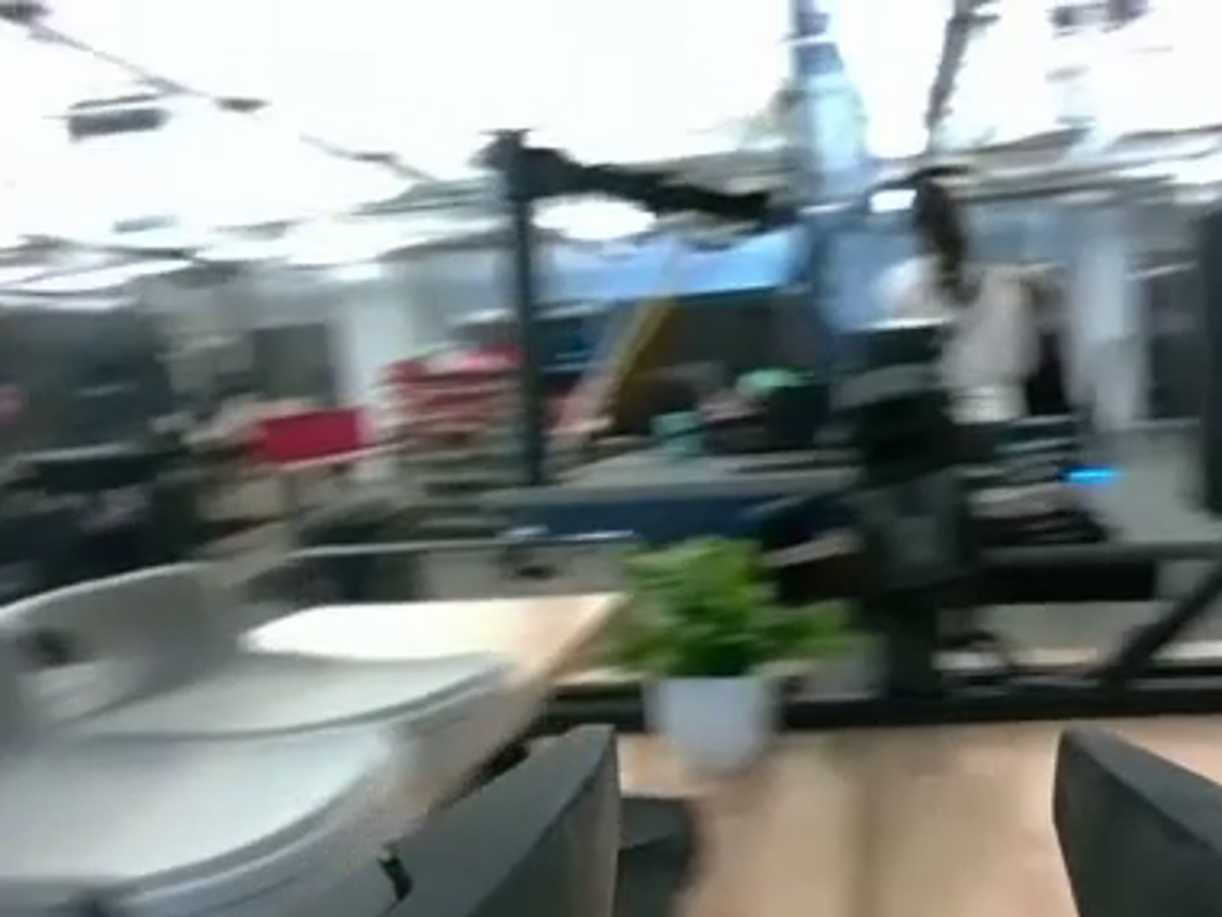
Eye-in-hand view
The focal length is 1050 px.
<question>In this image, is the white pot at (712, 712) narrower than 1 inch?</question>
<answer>No</answer>
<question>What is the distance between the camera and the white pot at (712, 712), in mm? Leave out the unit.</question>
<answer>711</answer>
